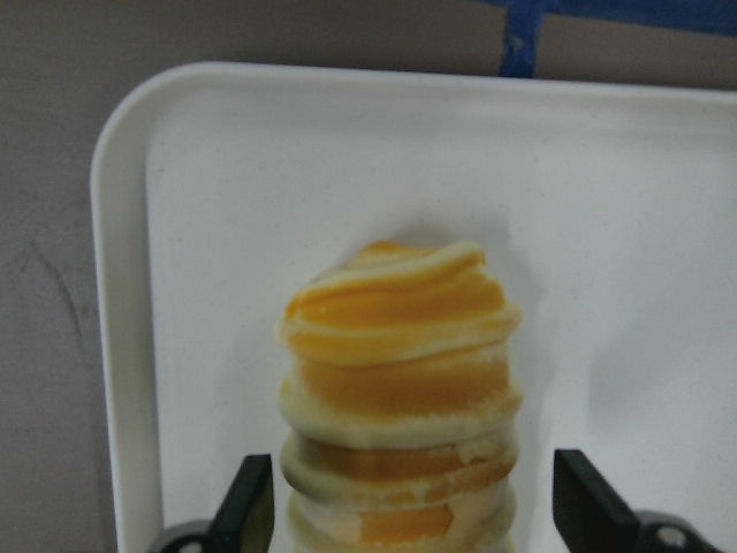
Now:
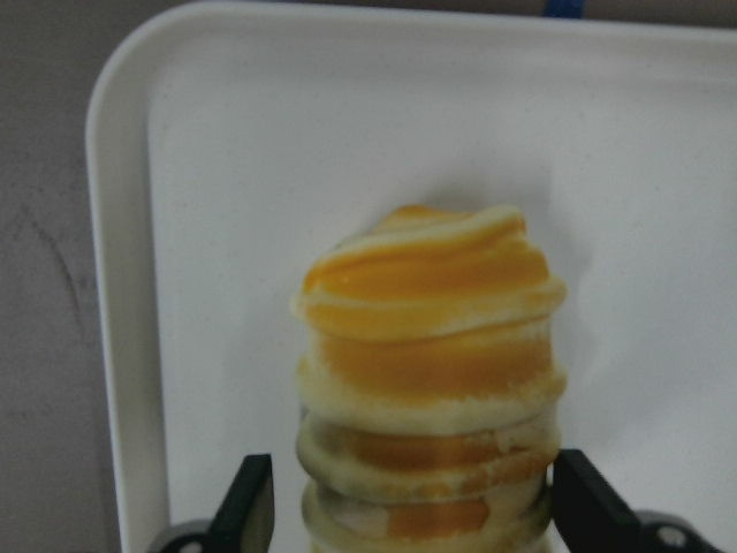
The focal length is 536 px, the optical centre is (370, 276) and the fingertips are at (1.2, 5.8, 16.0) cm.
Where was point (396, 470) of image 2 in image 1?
[368, 481]
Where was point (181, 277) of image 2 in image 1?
[175, 304]
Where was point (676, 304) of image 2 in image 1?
[625, 326]
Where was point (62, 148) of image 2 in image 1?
[68, 188]
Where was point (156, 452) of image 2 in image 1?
[151, 466]
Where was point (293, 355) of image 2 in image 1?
[277, 376]
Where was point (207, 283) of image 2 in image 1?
[199, 311]
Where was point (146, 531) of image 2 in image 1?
[142, 537]
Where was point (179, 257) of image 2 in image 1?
[173, 287]
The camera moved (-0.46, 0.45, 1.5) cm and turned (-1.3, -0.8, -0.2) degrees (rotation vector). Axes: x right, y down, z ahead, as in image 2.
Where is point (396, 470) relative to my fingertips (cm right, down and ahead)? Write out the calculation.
In image 1: (368, 481)
Lens distortion: small
With the camera's turn undone = (368, 481) rotated by (1.3, 0.8, 0.2) degrees = (375, 467)
Disparity in x = 375 - 396 = -21 px
Pixels from centre = 375 - 370 = 5 px
Depth = (focal length * move right - pixels from centre * move ahead) / disparity = (536 * (-0.46) - 5 * 1.5) / (-21) = (-246.56 - 7.5) / (-21) = -254.06 / (-21) = 12.1 cm
Right of the camera = (x - centre x) * depth / focal length = (396 - 370) * 12.1 / 536 = 0.6 cm
Down from the camera = (y - centre y) * depth / focal length = (470 - 276) * 12.1 / 536 = 4.4 cm
Offset = (right, down, depth) - fingertips = (0.6, 4.4, 12.1) - (1.2, 5.8, 16.0) = (-0.6, -1.4, -3.9) cm
Between the fingers? no
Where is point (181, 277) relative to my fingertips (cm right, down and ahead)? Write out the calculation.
In image 1: (175, 304)
Lens distortion: small
With the camera's turn undone = (175, 304) rotated by (1.3, 0.8, 0.2) degrees = (184, 291)
Disparity in y = 291 - 277 = 14 px
Pixels from centre = 291 - 276 = 15 px
Depth = (focal length * move down - pixels from centre * move ahead) / disparity = (536 * 0.45 - 15 * 1.5) / 14 = (241.2 - 22.5) / 14 = 218.7 / 14 = 15.6 cm
Right of the camera = (x - centre x) * depth / focal length = (181 - 370) * 15.6 / 536 = -5.5 cm
Down from the camera = (y - centre y) * depth / focal length = (277 - 276) * 15.6 / 536 = 0.0 cm
Offset = (right, down, depth) - fingertips = (-5.5, 0.0, 15.6) - (1.2, 5.8, 16.0) = (-6.7, -5.8, -0.4) cm
Between the fingers? no
